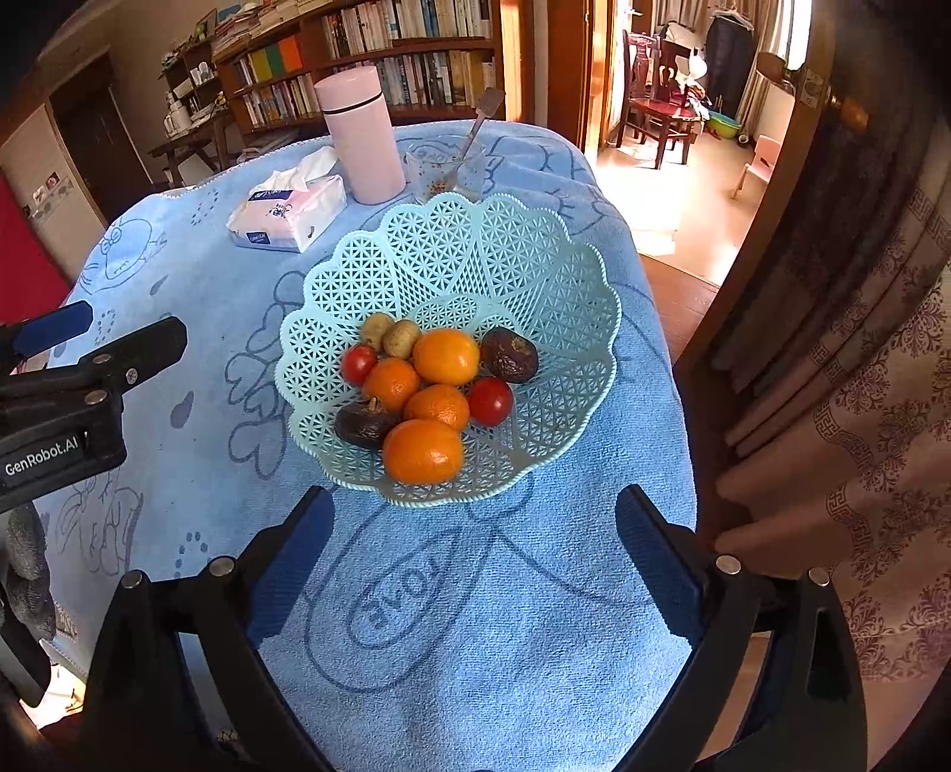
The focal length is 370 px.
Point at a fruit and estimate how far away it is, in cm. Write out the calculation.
Location: (424, 451)
Edges: (383, 451), (463, 451)
Span in the image = 463 − 383 = 80 px
Actual span ≈ 4.0 cm
Distance from the camera = focal length × actual span ÷ span in the image = 370 × 4.0 ÷ 80 = 18.5 cm
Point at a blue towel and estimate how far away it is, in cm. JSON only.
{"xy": [497, 633], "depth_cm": 16.5}
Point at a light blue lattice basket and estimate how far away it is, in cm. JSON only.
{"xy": [447, 261], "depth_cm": 27.2}
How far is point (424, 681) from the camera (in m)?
0.154
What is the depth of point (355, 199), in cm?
37.1
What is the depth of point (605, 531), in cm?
17.4
